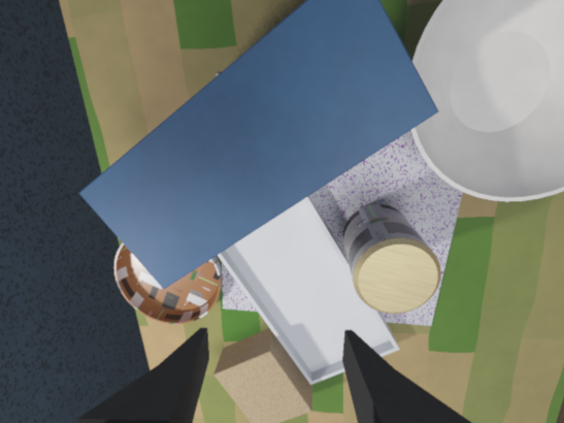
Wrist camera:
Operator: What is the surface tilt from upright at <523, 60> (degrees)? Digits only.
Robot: 90
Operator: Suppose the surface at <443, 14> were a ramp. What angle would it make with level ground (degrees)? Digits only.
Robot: 57
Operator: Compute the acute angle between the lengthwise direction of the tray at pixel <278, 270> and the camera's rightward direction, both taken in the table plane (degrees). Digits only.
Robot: 58
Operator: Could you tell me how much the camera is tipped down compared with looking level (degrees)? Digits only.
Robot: 72
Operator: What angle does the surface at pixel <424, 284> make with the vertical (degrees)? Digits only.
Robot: 90
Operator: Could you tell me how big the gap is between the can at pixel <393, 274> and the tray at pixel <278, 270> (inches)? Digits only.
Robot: 0.2
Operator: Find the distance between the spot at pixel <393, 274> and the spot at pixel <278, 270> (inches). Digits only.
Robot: 6.3
